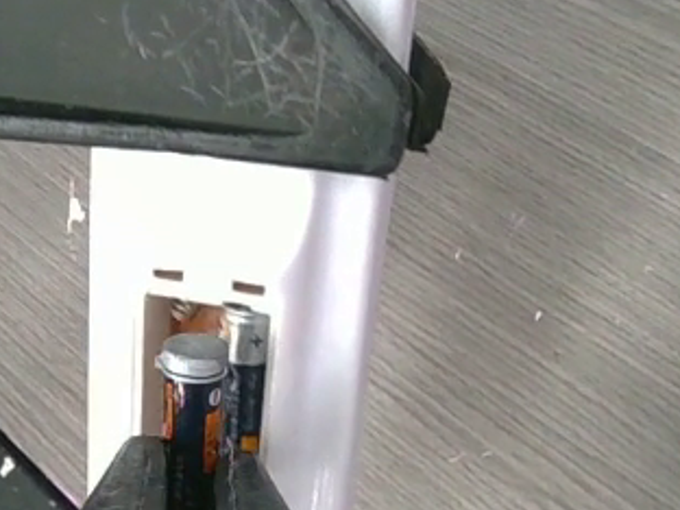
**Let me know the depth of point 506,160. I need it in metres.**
Around 0.338m.

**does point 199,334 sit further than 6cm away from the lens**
Yes.

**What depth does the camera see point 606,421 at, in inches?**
Around 12.4in.

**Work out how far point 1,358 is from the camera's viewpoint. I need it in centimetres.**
Around 40.5cm.

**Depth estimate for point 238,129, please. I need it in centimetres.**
Around 13.1cm.

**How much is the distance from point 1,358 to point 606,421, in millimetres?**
Around 254mm.

